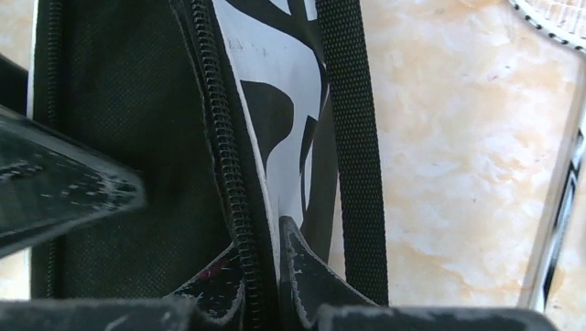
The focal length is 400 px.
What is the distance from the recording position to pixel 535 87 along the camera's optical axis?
0.282 meters

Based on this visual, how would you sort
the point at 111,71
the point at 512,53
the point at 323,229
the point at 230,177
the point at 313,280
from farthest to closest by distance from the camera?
the point at 512,53 > the point at 323,229 > the point at 111,71 > the point at 230,177 > the point at 313,280

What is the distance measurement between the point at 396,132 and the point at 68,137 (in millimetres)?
212

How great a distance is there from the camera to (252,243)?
0.103 metres

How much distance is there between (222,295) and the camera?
0.252 feet

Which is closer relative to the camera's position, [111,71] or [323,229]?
[111,71]

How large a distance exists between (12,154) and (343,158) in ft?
0.580

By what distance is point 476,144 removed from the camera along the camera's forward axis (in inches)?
10.87

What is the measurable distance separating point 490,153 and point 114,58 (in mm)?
241

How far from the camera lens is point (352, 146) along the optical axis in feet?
0.819

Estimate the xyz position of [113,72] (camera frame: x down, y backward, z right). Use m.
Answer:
(-0.035, -0.147, -0.067)

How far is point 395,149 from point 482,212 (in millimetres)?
71

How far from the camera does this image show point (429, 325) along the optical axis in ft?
0.107

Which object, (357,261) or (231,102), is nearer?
(231,102)

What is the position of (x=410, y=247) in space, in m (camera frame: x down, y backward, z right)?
(0.054, -0.263, 0.078)

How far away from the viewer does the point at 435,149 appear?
0.279 meters

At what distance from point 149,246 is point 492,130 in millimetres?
237

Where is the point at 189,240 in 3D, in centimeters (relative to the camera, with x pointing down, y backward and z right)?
(3.0, -15.6, -4.1)

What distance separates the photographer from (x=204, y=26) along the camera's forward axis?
11.1 cm

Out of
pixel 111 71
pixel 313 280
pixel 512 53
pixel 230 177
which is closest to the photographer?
pixel 313 280

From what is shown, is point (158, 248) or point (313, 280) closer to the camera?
point (313, 280)

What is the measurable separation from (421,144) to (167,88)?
190 millimetres

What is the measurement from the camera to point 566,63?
0.283m
